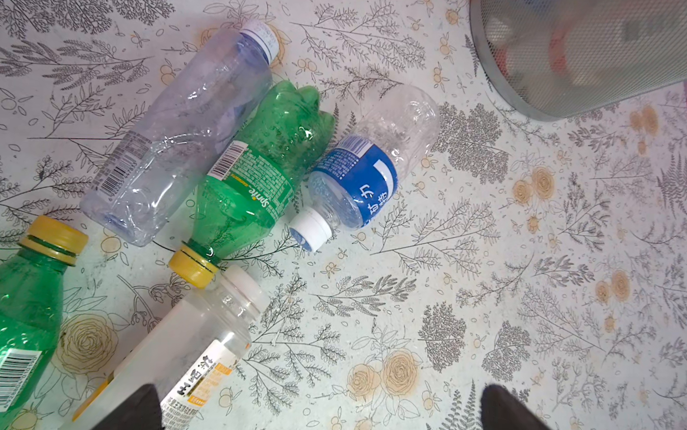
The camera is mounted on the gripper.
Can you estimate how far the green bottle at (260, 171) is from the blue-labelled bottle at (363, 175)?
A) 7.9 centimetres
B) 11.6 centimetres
A)

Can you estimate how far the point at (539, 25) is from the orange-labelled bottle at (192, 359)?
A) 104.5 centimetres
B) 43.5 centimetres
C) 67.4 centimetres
B)

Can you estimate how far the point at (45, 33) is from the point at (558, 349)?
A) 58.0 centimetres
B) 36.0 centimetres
A)

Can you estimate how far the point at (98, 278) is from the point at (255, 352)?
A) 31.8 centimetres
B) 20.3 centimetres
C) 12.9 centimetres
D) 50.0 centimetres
C)

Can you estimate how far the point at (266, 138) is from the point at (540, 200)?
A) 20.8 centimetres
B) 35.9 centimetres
B)

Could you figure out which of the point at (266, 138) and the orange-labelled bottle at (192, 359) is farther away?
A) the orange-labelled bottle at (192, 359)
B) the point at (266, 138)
B)

